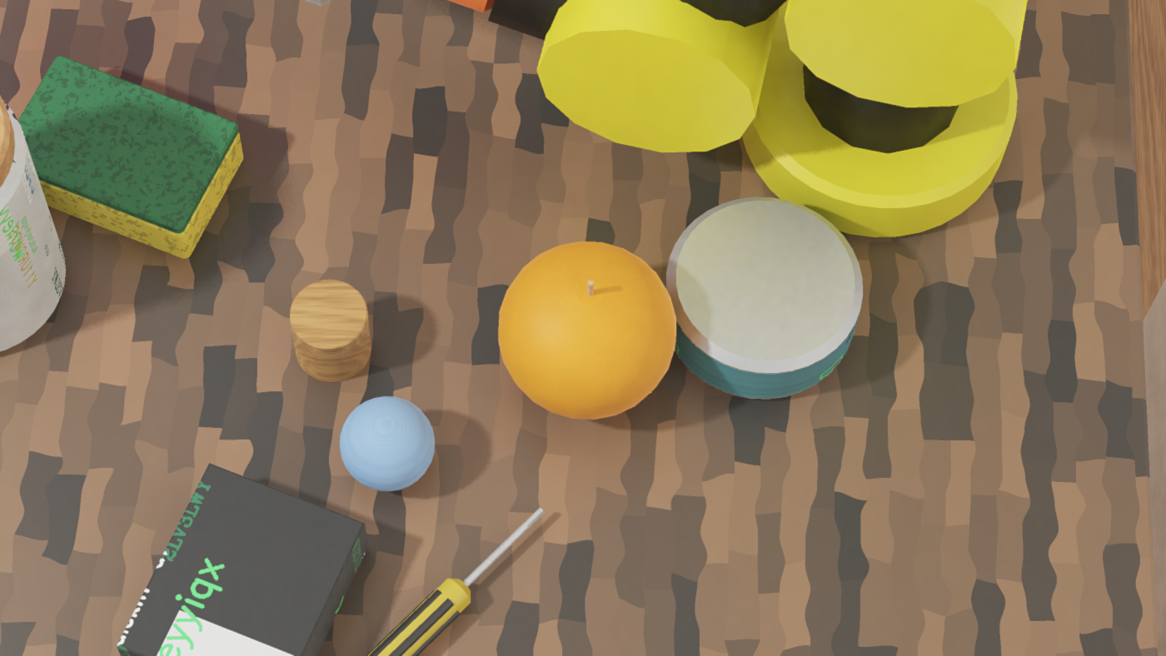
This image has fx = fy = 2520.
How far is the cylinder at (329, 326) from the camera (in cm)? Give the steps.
Physical span ~ 4.5 cm
Edges: (325, 279), (335, 381)
Apparent span = sqrt((335 - 325)**2 + (381 - 279)**2) = 102 px
Distance = focal length * physical span / apparent span = 2520 * 4.5 / 102 = 111.2 cm
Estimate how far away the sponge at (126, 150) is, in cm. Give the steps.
Physical span ~ 6.4 cm
Edges: (97, 224), (150, 90)
Apparent span = sqrt((150 - 97)**2 + (224 - 90)**2) = 144 px
Distance = focal length * physical span / apparent span = 2520 * 6.4 / 144 = 112.0 cm
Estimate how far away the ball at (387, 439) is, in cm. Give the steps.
Physical span ~ 3.9 cm
Edges: (387, 396), (387, 490)
Apparent span = 490 - 396 = 94 px
Distance = focal length * physical span / apparent span = 2520 * 3.9 / 94 = 104.6 cm
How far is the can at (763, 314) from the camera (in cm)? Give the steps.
Physical span ~ 8.8 cm
Edges: (763, 197), (763, 398)
Apparent span = 398 - 197 = 201 px
Distance = focal length * physical span / apparent span = 2520 * 8.8 / 201 = 110.3 cm
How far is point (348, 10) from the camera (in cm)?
117.4
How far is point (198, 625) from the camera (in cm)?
101.1
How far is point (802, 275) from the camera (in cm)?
108.1
